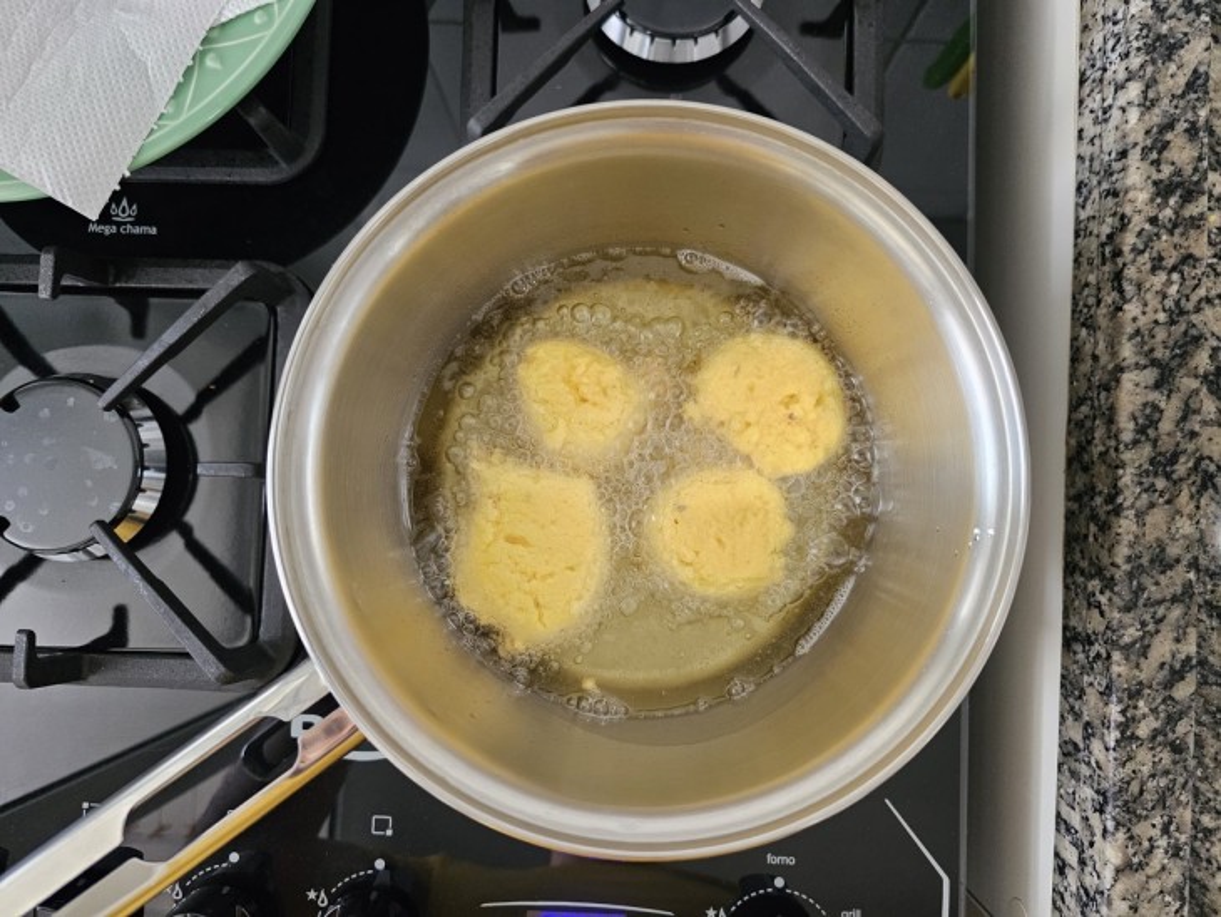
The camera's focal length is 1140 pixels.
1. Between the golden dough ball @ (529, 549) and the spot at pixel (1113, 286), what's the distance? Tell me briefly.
My estimate is 24.2 cm.
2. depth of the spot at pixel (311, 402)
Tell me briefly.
I'd say 39.1 cm.
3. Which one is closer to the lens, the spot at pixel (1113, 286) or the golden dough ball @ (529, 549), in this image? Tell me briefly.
The spot at pixel (1113, 286) is in front.
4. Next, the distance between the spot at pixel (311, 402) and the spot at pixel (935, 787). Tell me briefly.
~27.5 cm
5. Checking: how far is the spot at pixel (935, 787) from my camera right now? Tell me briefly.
Maybe 44.2 cm.
